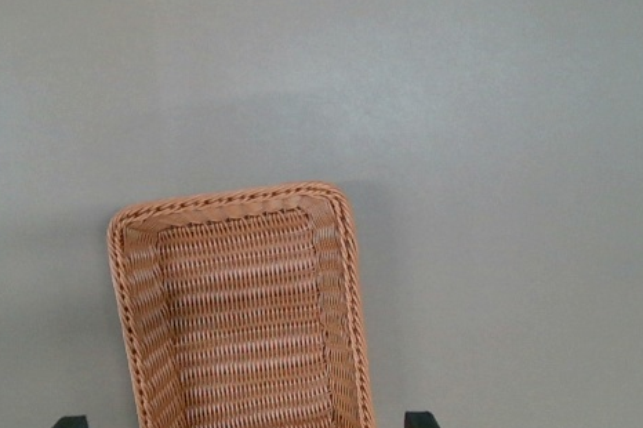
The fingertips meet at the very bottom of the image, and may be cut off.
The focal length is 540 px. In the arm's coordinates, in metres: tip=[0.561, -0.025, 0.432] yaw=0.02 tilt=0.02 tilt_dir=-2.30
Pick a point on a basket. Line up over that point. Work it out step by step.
Basket: at (239, 294)
Spot straight below the gripper: (276, 231)
Gap right in the picture ~ -0.041 m
Gap up in the picture ~ -0.069 m
Picture right, in the arm's axes = (cos(yaw), sin(yaw)) = (cos(0.02), sin(0.02)) = (1.000, 0.020)
Picture up, in the arm's axes = (-sin(yaw), cos(yaw)) = (-0.020, 1.000)
Move = gap right * picture right + gap up * picture up = -0.041 * (1.000, 0.020) + (-0.069) * (-0.020, 1.000) = (-0.040, -0.070) m
New position = tip + move = (0.561, -0.025) + (-0.040, -0.070) = (0.521, -0.095) m
Distance to move = sqrt((-0.040)**2 + (-0.070)**2) = 0.081 m
Lined up to begin with (within 0.02 m)? 0.081 >= 0.02, so no
